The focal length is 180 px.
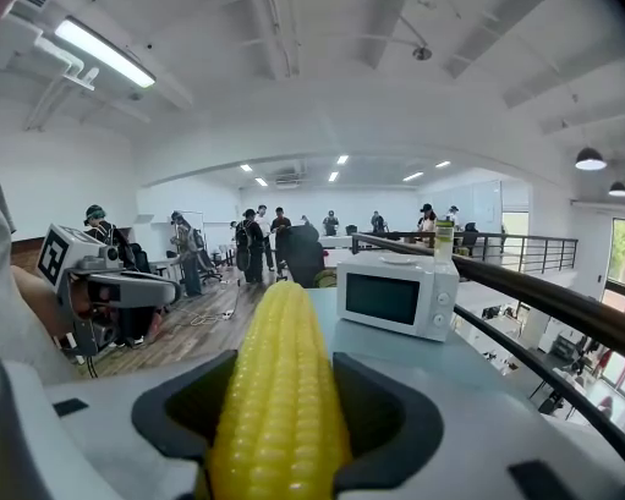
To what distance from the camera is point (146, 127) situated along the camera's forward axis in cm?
211.3

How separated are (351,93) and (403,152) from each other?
1.113m

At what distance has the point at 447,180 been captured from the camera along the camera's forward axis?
533.8 cm

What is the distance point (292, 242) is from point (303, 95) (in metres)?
2.289

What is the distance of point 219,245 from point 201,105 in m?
3.948

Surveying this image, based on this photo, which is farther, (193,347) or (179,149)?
(179,149)

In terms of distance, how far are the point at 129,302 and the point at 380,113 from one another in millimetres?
3214

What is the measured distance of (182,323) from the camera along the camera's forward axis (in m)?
1.983

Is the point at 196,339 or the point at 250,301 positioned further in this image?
the point at 250,301

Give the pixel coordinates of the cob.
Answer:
[278,418]

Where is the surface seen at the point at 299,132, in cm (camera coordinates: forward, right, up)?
(231.4, -15.3, 161.2)

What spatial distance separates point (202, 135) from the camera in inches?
88.10

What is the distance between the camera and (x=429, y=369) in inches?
17.44

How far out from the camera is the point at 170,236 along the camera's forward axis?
10.524 ft

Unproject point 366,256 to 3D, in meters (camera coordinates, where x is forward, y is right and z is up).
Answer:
(0.852, 0.250, -0.027)

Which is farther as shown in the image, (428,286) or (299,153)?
(299,153)

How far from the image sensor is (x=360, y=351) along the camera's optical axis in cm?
56.0

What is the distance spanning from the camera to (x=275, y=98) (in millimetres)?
2196
